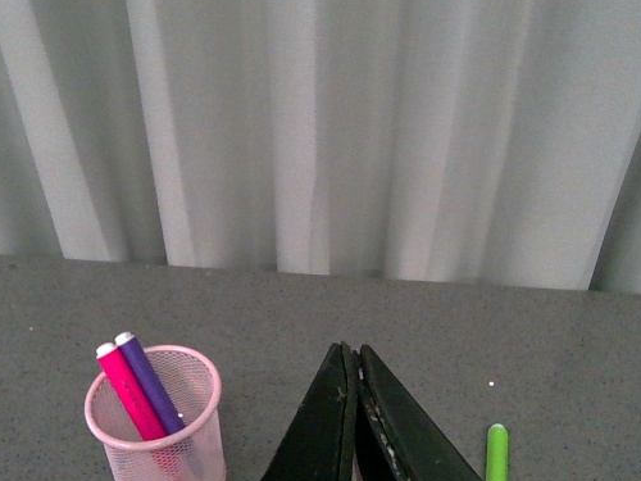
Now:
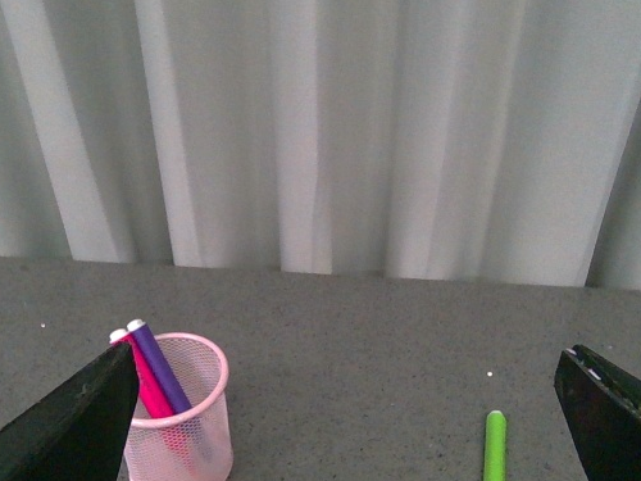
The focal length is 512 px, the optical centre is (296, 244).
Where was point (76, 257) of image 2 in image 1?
[66, 255]
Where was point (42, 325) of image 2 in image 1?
[31, 328]
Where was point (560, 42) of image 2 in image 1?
[570, 39]
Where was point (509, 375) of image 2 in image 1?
[511, 384]
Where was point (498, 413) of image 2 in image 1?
[499, 426]
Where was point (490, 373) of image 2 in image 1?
[492, 383]
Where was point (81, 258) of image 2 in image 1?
[72, 256]
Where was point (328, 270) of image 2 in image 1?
[326, 270]
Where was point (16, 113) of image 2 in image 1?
[2, 107]
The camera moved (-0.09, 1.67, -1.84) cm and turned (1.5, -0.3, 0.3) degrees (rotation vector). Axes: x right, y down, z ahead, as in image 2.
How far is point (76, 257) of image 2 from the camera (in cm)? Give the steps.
In image 1: (66, 255)
Lens distortion: small
Corrected for the turn = (66, 255) rotated by (-1.5, 0.3, -0.3) degrees = (69, 270)
Disparity in y = 270 − 257 = 13 px
Pixels from centre = 270 − 244 = 26 px
Depth = (focal length × move down − pixels from centre × move ahead) / disparity = (512 × 1.67 − 26 × (-1.84)) / 13 = (855.04 − (-47.84)) / 13 = 902.88 / 13 = 69.5 cm
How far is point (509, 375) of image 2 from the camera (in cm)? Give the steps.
In image 1: (511, 384)
Lens distortion: small
Corrected for the turn = (511, 384) rotated by (-1.5, 0.3, -0.3) degrees = (517, 398)
Disparity in y = 398 − 375 = 23 px
Pixels from centre = 398 − 244 = 154 px
Depth = (focal length × move down − pixels from centre × move ahead) / disparity = (512 × 1.67 − 154 × (-1.84)) / 23 = (855.04 − (-283.36)) / 23 = 1138.4 / 23 = 49.5 cm
